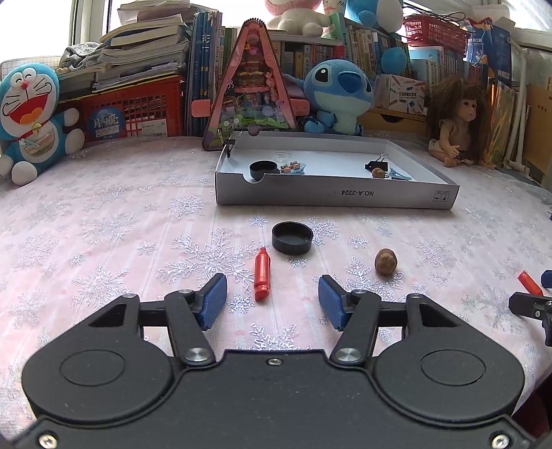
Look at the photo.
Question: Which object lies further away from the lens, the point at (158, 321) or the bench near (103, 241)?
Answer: bench near (103, 241)

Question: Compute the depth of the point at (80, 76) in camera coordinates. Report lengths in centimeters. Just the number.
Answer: 38.0

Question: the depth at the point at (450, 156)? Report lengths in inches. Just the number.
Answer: 18.6

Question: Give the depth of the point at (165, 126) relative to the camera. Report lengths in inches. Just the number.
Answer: 19.7

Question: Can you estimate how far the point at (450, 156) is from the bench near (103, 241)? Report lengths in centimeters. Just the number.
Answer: 64.0

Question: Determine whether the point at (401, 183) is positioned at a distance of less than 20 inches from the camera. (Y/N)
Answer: Y

